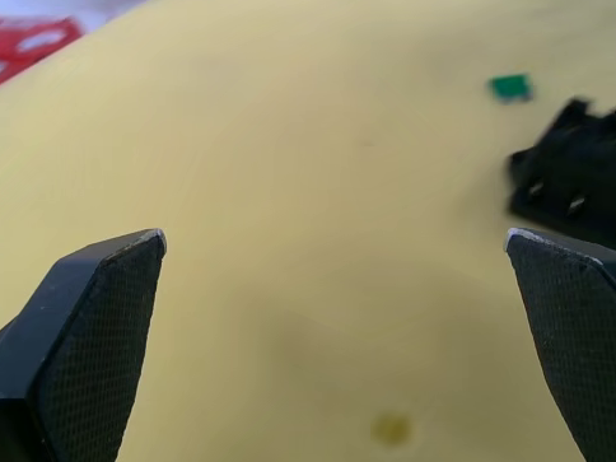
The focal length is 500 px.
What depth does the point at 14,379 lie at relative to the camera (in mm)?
56

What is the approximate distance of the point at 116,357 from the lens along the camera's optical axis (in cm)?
7.5

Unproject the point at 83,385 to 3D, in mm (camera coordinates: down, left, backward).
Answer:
(20, 29, -65)

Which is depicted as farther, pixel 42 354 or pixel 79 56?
pixel 79 56

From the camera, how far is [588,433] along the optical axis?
79 millimetres

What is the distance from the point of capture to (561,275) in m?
0.09

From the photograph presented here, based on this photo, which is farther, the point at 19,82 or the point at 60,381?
the point at 19,82

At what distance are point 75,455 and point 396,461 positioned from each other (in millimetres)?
85

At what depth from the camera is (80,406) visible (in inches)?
2.52

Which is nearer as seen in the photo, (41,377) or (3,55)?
(41,377)

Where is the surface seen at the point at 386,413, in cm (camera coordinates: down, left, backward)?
(4.9, -2.1, -14.0)

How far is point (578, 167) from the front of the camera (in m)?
0.18

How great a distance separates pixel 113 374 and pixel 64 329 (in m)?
0.01

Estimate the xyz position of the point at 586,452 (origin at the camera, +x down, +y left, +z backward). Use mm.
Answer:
(33, -42, -79)

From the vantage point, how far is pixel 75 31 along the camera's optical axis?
425 mm

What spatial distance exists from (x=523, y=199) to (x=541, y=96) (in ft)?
0.27

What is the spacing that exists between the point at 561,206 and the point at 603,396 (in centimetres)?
12.9

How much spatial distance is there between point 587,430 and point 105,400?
0.07 m

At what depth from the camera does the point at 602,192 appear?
17.9 cm

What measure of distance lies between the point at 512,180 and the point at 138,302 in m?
0.17

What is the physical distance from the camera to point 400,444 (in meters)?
0.13
